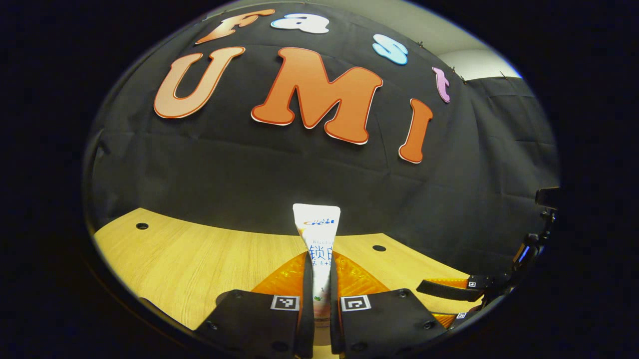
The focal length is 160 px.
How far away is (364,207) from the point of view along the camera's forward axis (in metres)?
0.59

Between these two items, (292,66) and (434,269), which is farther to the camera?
(434,269)

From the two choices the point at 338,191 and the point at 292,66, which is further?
the point at 338,191

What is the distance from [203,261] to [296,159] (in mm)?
430

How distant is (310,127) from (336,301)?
44.6cm

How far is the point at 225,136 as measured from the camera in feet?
1.17

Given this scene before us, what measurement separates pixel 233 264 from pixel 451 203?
39.38 inches

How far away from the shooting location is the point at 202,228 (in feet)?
1.37

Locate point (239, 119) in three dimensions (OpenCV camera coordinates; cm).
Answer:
(-21.9, -19.6, 35.6)

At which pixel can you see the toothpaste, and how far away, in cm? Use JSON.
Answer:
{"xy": [316, 234], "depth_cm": 14.4}

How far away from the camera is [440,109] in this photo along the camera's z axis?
0.61 m

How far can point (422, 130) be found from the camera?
0.60 metres

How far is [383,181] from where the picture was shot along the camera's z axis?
0.59 metres

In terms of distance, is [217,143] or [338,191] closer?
[217,143]

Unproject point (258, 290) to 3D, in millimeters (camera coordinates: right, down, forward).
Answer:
(-42, 80, 77)

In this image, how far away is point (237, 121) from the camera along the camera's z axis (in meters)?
0.35

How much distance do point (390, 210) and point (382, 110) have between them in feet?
1.54

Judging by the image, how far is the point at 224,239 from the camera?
0.42m
